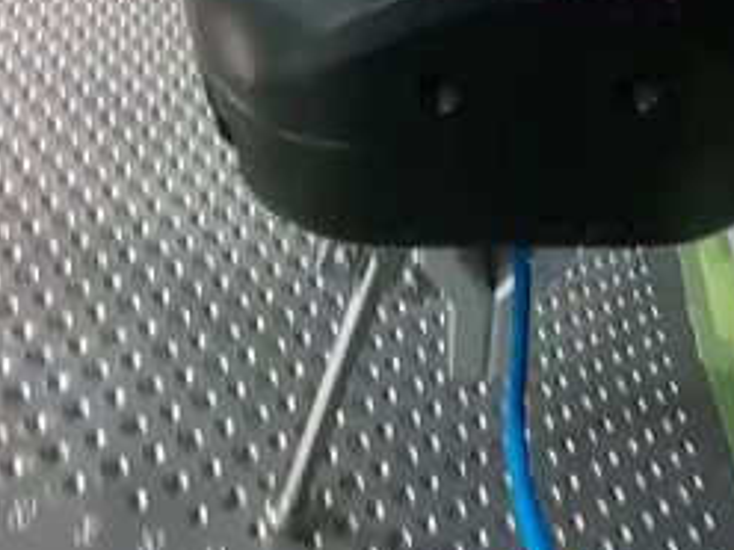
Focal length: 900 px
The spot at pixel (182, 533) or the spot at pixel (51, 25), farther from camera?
The spot at pixel (51, 25)
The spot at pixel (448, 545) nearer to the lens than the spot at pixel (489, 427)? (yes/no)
Yes
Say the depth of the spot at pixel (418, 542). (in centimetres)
~31.4 cm
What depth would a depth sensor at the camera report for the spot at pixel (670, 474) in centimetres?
~37.9 cm
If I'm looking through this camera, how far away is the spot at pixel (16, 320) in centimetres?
~34.5 cm
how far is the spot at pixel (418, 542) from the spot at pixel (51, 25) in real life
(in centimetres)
~37.6 cm
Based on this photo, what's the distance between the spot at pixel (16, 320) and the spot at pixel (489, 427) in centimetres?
~19.0 cm
